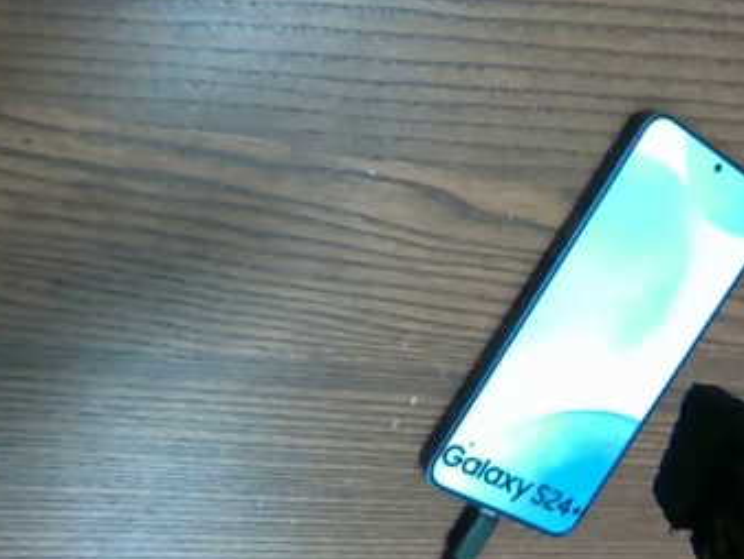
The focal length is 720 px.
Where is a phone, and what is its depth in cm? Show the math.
Pixel: (674, 216)
Edges: (484, 507), (716, 151)
Size in pixels = sqrt((716 - 484)**2 + (507 - 151)**2) = 425 px
Physical size ~ 15.5 cm
Depth = focal length * physical size / size in pixels = 720 * 15.5 / 425 = 26.3 cm
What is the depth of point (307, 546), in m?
0.26
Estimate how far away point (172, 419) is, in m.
0.24
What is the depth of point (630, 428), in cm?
27.4
